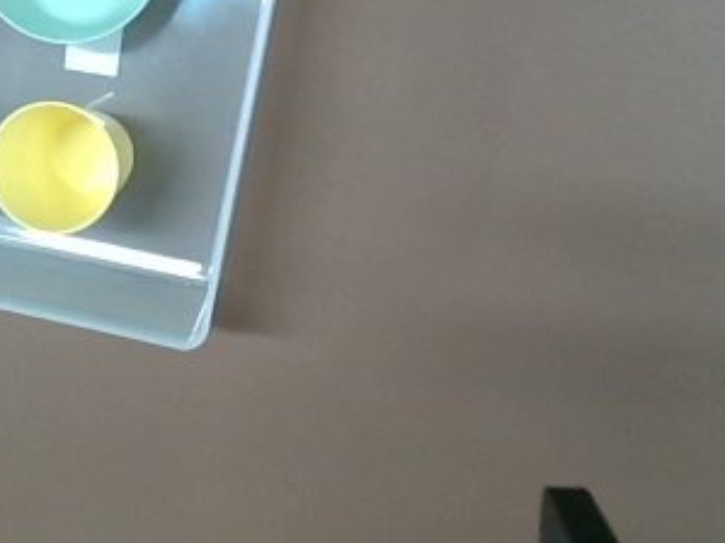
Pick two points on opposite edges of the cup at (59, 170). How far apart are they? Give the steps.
Physical span ≈ 7.6 cm
Endpoints: (59, 103), (59, 231)
Span in the image = 231 − 103 = 128 px
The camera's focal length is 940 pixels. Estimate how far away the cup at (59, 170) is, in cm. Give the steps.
Distance = focal length × physical span ÷ span in the image = 940 × 7.6 ÷ 128 = 55.8 cm
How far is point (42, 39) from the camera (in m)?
0.610
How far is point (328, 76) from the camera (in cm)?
60.5
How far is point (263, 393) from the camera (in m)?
0.629
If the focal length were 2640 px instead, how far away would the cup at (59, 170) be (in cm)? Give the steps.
Distance = focal length × physical span ÷ span in the image = 2640 × 7.6 ÷ 128 = 156.8 cm
